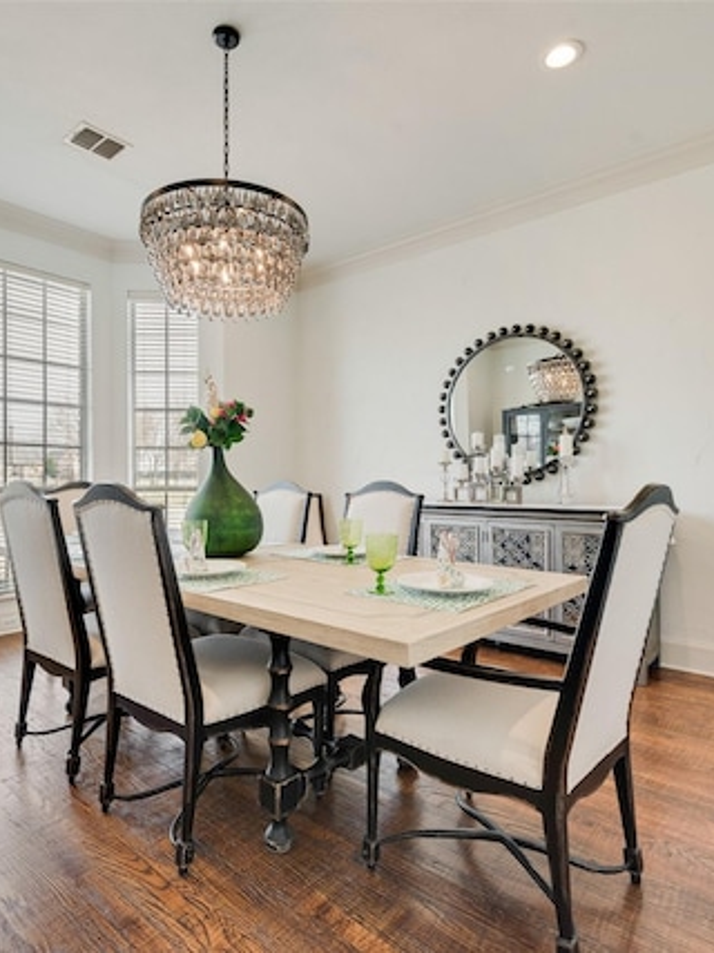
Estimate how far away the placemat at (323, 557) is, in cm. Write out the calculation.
Edge pixels: (271, 551), (366, 561)
Actual size ~ 38.0 cm
Size in the image = sqrt((366 - 271)**2 + (561 - 551)**2) = 96 px
Focal length ~ 600 px
Distance = focal length * actual size / size in the image = 600 * 38.0 / 96 = 237.5 cm
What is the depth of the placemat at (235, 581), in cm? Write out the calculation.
Edge pixels: (179, 585), (280, 576)
Actual size ~ 31.5 cm
Size in the image = sqrt((280 - 179)**2 + (585 - 576)**2) = 101 px
Distance = focal length * actual size / size in the image = 600 * 31.5 / 101 = 187.1 cm
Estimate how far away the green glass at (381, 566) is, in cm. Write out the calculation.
Edge pixels: (381, 532), (381, 594)
Actual size ~ 17.6 cm
Size in the image = 594 - 532 = 62 px
Distance = focal length * actual size / size in the image = 600 * 17.6 / 62 = 170.3 cm
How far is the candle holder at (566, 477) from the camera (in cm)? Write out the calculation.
Edge pixels: (566, 457), (565, 504)
Actual size ~ 27.7 cm
Size in the image = sqrt((566 - 565)**2 + (504 - 457)**2) = 47 px
Distance = focal length * actual size / size in the image = 600 * 27.7 / 47 = 353.6 cm
